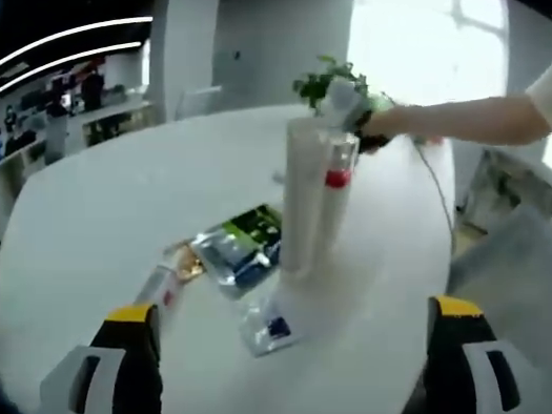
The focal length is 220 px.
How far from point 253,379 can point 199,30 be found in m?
3.280

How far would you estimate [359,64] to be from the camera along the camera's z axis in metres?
1.956

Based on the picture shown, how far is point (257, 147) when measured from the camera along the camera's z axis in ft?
2.200

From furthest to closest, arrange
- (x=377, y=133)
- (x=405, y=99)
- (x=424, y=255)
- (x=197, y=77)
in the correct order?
(x=197, y=77), (x=405, y=99), (x=377, y=133), (x=424, y=255)

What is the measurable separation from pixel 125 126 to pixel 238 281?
3.439m

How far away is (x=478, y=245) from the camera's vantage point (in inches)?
9.55

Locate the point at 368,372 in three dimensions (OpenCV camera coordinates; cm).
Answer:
(8.7, 16.5, 16.1)

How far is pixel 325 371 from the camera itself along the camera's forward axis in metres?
0.168

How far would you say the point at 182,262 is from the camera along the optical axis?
267 millimetres

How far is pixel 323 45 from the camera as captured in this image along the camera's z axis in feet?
6.821

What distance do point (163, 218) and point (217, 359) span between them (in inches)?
10.24

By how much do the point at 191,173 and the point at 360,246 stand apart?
398 millimetres

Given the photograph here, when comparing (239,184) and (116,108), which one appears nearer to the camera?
(239,184)

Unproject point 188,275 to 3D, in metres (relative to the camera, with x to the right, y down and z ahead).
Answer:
(-0.112, 0.087, 0.260)

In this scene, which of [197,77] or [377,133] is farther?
[197,77]

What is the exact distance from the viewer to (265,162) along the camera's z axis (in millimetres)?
574

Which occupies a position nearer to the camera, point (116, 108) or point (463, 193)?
point (463, 193)

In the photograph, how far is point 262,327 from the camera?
0.208 meters

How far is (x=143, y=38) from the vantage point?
302.9 cm

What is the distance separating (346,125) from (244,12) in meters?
3.559

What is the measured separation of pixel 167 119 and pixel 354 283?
2915 millimetres

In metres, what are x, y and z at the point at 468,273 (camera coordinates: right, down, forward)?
(0.295, 0.108, 0.239)

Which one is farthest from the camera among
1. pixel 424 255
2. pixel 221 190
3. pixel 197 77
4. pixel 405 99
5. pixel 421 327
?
pixel 197 77
